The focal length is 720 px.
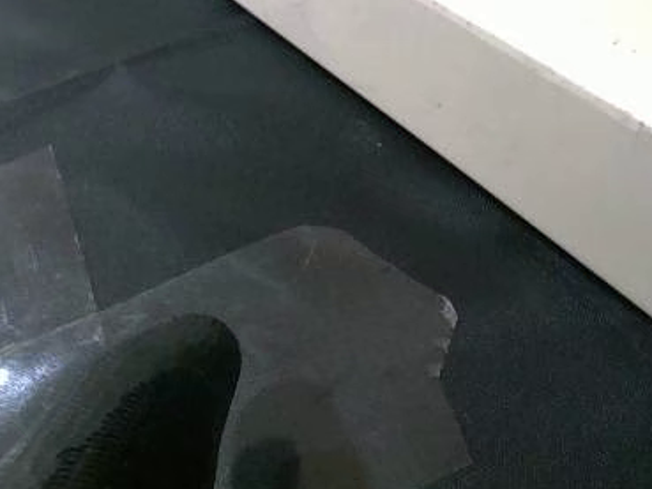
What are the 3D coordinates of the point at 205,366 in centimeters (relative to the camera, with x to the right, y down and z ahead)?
(-1.5, 1.5, 9.1)

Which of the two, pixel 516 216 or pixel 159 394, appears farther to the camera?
pixel 516 216

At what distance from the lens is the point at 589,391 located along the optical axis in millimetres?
120

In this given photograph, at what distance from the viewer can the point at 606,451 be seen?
11.3 centimetres

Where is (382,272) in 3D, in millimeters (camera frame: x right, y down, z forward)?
(11, 6, 142)

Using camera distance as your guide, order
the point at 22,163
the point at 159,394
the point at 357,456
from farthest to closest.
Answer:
the point at 22,163
the point at 357,456
the point at 159,394

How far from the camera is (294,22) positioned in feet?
0.52

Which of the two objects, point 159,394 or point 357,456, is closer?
point 159,394

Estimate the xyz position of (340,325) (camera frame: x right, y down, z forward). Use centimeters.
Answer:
(0.3, 1.5, 13.6)

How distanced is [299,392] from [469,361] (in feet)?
0.10

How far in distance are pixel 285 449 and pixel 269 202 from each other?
5.8 cm

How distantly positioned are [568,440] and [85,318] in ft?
0.31

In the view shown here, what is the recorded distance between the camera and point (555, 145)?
10.7cm

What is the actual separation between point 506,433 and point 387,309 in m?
0.03

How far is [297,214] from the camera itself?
0.513 feet

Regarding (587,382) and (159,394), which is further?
(587,382)

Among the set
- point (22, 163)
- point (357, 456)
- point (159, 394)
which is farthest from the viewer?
point (22, 163)

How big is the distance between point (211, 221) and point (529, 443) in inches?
3.20

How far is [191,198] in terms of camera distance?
165mm

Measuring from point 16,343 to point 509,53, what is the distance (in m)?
0.10

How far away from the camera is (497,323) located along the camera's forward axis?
0.13m

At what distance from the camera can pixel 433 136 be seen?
0.14 metres

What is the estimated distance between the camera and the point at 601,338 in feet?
0.41
